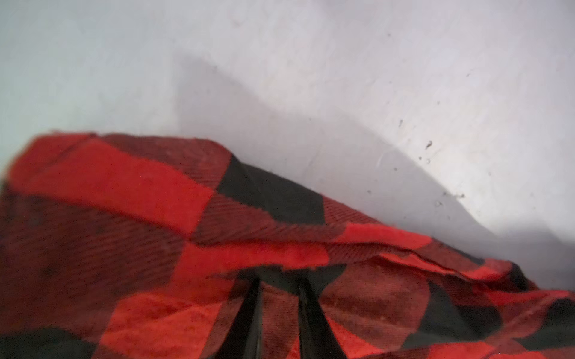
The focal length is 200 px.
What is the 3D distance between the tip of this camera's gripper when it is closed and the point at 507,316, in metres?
0.11

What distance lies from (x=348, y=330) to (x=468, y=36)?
128 mm

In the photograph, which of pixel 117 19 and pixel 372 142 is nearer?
pixel 117 19

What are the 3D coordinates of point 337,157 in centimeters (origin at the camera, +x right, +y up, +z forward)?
(2.3, 0.8, 8.7)

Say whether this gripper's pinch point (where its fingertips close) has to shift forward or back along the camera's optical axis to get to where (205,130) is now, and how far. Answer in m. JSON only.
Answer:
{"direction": "back", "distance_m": 0.019}

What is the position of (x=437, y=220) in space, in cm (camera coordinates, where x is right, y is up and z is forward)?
(8.0, -2.1, 10.5)

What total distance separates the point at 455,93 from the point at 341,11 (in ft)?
0.20

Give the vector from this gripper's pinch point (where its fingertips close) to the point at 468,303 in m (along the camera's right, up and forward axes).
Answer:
(0.089, -0.006, 0.002)

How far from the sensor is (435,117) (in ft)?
0.29

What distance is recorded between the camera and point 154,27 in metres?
0.07

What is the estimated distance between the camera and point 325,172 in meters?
0.09

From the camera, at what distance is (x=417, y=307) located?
0.09 metres

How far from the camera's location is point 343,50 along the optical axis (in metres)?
0.08

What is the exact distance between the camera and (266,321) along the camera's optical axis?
9.0cm

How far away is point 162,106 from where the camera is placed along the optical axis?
0.07 m

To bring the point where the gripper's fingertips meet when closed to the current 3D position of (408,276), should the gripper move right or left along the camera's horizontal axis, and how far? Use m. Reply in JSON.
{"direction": "right", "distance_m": 0.058}

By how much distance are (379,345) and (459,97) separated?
0.11 meters

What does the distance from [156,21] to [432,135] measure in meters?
0.12

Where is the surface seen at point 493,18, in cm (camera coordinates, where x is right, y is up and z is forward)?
(8.7, 6.1, 8.3)

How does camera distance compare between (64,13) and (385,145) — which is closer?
(64,13)

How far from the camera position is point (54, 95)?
65mm

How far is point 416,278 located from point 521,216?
8.1 centimetres

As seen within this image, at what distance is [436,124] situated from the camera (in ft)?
0.30

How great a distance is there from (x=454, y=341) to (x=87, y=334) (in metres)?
0.15
